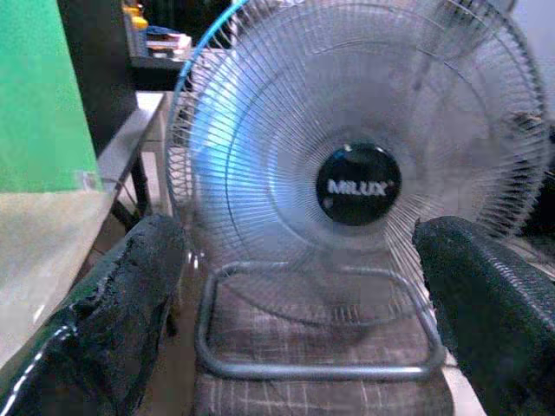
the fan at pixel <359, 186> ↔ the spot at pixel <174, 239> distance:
267mm
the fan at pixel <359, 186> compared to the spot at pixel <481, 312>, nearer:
the spot at pixel <481, 312>
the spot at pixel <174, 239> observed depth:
92mm
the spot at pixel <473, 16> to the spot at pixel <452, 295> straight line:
311mm
